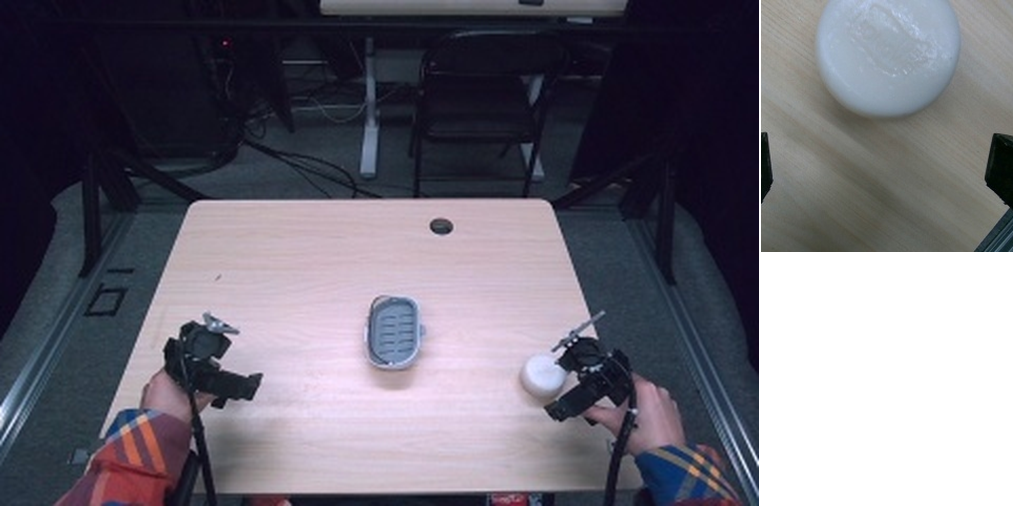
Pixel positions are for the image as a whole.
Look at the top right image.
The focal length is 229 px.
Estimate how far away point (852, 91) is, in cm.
9.7
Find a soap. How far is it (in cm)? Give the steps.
Position in the image: (888, 55)
Edges: (817, 58), (957, 58)
Apparent size = 957 - 817 = 140 px
Actual size ≈ 6.1 cm
Distance = focal length × actual size / apparent size = 229 × 6.1 / 140 = 10.0 cm
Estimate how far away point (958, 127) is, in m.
0.14
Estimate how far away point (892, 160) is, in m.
0.14
